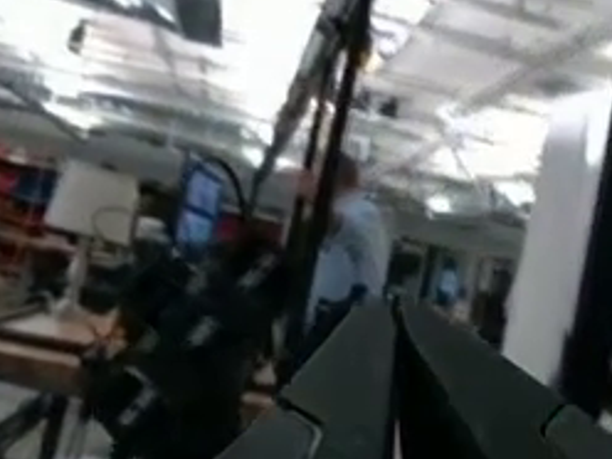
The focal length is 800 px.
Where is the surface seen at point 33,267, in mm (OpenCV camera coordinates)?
(-1625, 225, 4845)

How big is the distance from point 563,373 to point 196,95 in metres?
4.49

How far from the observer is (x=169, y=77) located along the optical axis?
502.6 cm

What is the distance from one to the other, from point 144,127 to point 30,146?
2.265ft

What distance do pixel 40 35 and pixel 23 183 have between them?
90.8 centimetres

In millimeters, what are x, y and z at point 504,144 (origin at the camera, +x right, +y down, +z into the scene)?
(1229, -527, 4882)

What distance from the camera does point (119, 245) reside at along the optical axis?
2559 millimetres

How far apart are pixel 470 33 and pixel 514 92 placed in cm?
46.2

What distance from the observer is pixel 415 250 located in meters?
4.84

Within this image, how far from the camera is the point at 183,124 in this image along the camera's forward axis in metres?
5.08

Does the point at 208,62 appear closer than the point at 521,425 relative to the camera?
No

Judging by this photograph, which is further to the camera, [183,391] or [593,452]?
[183,391]

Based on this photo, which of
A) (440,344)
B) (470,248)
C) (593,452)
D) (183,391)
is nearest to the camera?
(593,452)

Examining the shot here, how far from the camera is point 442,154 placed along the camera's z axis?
4928 mm

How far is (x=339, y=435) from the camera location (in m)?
0.07

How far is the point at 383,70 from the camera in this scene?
5.01m

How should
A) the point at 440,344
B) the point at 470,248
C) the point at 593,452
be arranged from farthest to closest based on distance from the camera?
the point at 470,248, the point at 440,344, the point at 593,452

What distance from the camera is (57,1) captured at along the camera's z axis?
487.6 cm

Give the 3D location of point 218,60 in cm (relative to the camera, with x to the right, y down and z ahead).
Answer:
(-54.4, -106.1, 500.3)

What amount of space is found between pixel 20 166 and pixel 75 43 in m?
0.82

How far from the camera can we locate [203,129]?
5.09 meters

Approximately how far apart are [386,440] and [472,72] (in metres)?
4.90
